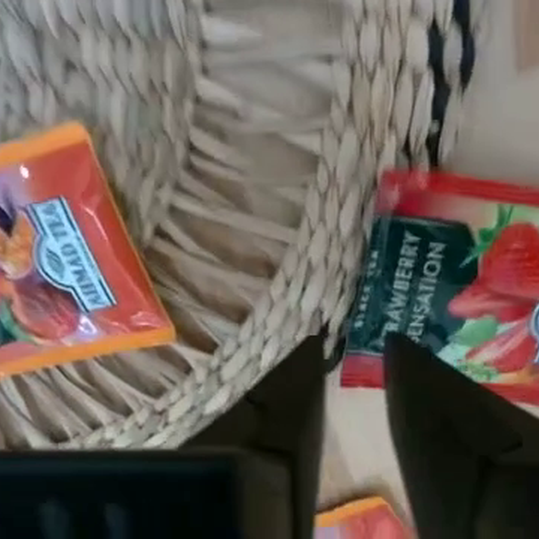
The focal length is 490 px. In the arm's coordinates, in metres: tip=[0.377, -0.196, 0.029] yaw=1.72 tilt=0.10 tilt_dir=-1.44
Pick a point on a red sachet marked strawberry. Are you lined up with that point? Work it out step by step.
Red sachet marked strawberry: at (475, 304)
Where the gripper would land: (359, 307)
Offset right in the picture ≈ 0.031 m
Offset up in the picture ≈ 0.002 m
Picture right, in the arm's axes = (cos(yaw), sin(yaw)) = (cos(1.72), sin(1.72)) = (-0.149, 0.989)
Picture up, in the arm's axes = (-sin(yaw), cos(yaw)) = (-0.989, -0.149)
Move = offset right × picture right + offset up × picture up = 0.031 × (-0.149, 0.989) + 0.002 × (-0.989, -0.149) = (-0.007, 0.030) m
Target = tip + move = (0.377, -0.196) + (-0.007, 0.030) = (0.370, -0.166) m
Length of the move = √((-0.007)² + 0.030²) = 0.031 m
Lined up (within 0.02 m)? 0.031 ≥ 0.02, so no
